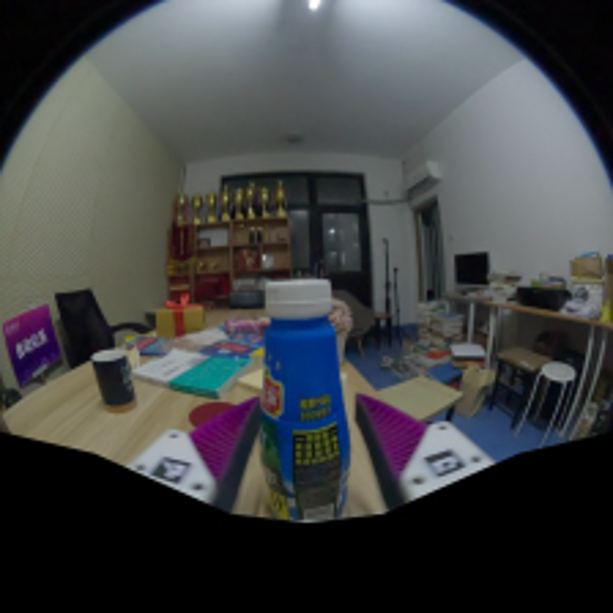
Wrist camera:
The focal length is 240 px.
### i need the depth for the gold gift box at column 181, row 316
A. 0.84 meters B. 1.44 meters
A.

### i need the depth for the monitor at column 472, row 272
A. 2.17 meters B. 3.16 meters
A.

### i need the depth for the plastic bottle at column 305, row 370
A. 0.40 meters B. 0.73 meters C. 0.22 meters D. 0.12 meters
D.

